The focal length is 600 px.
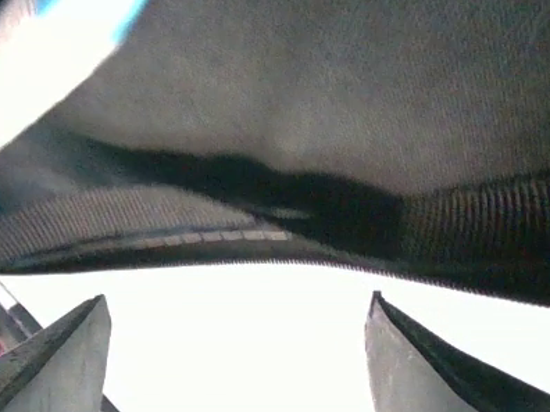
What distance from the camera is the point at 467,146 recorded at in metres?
0.144

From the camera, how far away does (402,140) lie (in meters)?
0.155

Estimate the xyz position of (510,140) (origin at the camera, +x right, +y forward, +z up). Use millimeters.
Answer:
(52, 136, 14)

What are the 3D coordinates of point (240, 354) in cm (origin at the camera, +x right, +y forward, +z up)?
(-1.5, 26.2, -6.6)

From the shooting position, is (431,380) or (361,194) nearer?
(431,380)

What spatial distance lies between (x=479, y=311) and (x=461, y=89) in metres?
0.060

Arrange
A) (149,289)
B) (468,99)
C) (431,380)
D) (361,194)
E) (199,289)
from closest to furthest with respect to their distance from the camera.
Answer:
(431,380), (468,99), (361,194), (199,289), (149,289)

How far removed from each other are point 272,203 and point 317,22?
60mm

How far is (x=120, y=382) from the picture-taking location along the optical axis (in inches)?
15.57

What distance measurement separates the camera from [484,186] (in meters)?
0.144

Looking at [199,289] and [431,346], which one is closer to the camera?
[431,346]

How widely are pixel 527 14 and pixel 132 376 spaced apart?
1.063 feet

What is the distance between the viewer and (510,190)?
139 millimetres

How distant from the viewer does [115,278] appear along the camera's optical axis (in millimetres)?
323

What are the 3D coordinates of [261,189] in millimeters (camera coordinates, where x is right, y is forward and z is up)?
(-5, 196, 5)

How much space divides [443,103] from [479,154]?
0.048ft

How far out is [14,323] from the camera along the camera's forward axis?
52.6 cm

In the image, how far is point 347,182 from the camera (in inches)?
6.76

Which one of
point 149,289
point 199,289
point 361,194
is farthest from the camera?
point 149,289

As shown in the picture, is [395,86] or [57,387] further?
[395,86]

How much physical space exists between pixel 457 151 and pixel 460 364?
6.1cm

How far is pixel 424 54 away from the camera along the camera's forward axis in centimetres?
14.2
